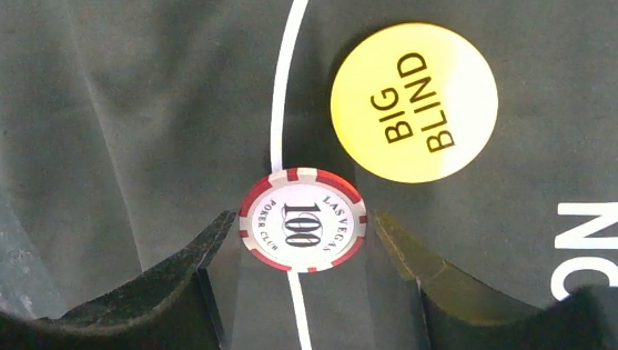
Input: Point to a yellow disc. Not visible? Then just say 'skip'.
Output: x=413, y=103
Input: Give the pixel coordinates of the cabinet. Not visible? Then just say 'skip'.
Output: skip
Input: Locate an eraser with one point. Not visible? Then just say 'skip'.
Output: skip
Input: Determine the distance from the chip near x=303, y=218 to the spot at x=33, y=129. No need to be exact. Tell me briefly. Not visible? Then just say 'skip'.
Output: They're about 12 centimetres apart.
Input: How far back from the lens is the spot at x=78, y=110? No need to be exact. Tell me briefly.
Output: It's roughly 18 centimetres from the lens.
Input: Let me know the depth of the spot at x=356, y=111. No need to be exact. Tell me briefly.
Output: The camera is 15 centimetres from the spot at x=356, y=111.
